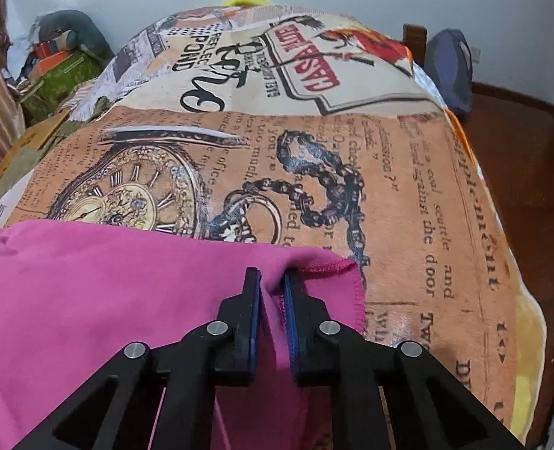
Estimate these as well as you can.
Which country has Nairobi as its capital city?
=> Nairobi is the capital of Kenya.
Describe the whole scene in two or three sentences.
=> A black gripper is pinching a piece of bright pink fabric above a surface covered with a printed cloth. The cloth has a brown and cream vintage-style design with lettering, a clock face and a chain. Some assorted items are in the background, with a brown floor to the right.
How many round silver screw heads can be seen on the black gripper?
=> Four screw heads
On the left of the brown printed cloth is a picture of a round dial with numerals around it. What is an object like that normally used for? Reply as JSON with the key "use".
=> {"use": "telling the time"}
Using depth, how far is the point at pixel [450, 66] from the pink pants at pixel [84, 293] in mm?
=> 1398 mm.
